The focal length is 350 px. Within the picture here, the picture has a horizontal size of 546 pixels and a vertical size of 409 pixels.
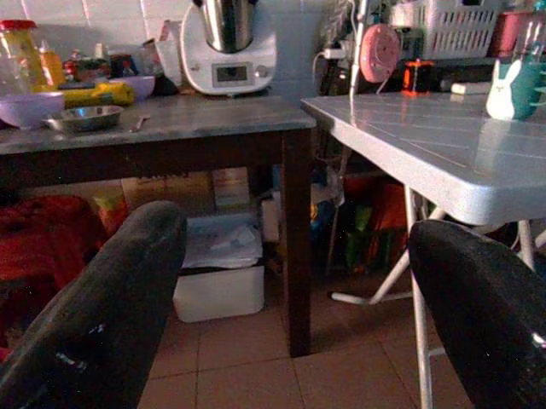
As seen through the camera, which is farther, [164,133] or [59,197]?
[59,197]

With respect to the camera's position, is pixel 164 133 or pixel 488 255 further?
pixel 164 133

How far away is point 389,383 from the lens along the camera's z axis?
0.912 m

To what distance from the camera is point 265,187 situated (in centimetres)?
132.1

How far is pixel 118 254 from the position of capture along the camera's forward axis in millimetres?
70

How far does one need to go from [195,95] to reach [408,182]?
2.661ft

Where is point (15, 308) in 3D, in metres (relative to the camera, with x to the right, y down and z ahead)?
(-0.783, 0.320, 1.026)

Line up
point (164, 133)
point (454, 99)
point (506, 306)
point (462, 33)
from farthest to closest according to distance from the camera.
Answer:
point (462, 33) → point (454, 99) → point (164, 133) → point (506, 306)

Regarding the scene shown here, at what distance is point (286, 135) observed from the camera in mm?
680

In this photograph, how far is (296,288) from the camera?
0.874 metres

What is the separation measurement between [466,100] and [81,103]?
95.0 cm

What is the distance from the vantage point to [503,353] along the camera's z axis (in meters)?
0.064

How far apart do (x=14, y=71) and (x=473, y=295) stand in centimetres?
137.4

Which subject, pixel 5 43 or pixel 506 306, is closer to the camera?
pixel 506 306

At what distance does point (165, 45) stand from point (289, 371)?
1.068 m

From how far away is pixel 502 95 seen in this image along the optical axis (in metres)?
0.567

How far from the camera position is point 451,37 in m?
0.975

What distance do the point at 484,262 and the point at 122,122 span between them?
2.571ft

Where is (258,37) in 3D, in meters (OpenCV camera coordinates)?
(-0.053, -0.488, 1.016)

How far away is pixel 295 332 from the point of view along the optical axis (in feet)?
3.112

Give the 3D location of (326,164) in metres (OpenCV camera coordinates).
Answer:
(0.162, -0.123, 1.132)

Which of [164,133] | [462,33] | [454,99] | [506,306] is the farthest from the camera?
[462,33]
